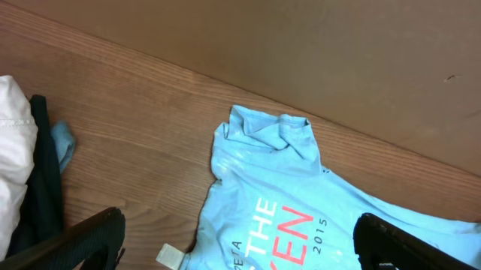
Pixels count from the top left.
To reach the blue cloth seen at [64, 139], the hand has to go left.
Measured at the fingertips, my distance to the small white tag is 32 centimetres.
Ignoring sideways offset, the blue cloth seen at [64, 139] is ahead of the fingertips along the tool axis by 23 centimetres.
